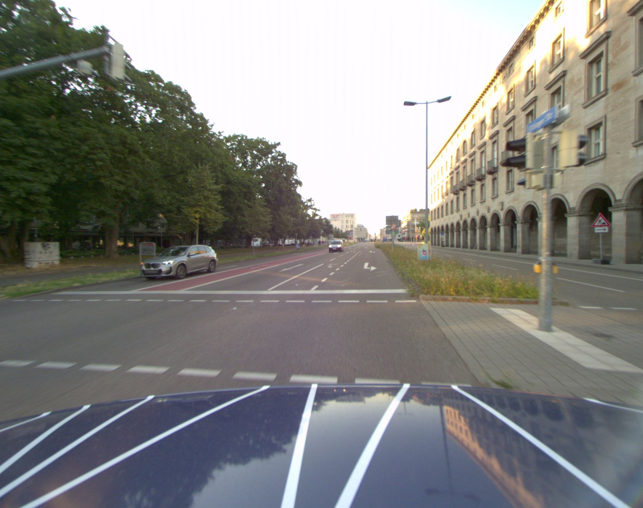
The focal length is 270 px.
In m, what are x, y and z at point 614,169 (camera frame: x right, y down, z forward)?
(17.25, -5.02, 16.41)

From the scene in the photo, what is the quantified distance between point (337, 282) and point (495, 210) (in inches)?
1185

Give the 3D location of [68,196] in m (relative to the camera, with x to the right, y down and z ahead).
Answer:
(-14.71, -3.31, 15.34)

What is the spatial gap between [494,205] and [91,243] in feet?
223

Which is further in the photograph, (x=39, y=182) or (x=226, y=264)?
(x=226, y=264)

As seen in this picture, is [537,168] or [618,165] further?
[618,165]

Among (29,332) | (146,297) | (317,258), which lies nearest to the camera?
(29,332)

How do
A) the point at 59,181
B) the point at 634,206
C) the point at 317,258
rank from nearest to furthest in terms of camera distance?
the point at 59,181 → the point at 634,206 → the point at 317,258

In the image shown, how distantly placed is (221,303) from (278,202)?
1540 inches

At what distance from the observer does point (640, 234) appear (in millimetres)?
18697

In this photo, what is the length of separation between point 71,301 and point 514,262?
23924 mm

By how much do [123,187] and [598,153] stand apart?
29560mm

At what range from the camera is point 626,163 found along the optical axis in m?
15.6

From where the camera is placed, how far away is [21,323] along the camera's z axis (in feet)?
20.7

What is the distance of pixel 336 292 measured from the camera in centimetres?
872

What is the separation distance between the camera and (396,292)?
841 centimetres

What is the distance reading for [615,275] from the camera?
12677mm

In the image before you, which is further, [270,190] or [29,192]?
[270,190]

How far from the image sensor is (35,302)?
348 inches

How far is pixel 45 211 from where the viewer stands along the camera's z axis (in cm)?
1233

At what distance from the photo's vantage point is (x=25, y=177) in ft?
36.6

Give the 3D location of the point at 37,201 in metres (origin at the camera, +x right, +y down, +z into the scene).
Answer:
(-12.67, -2.33, 11.74)

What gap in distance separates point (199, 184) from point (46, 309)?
557 inches
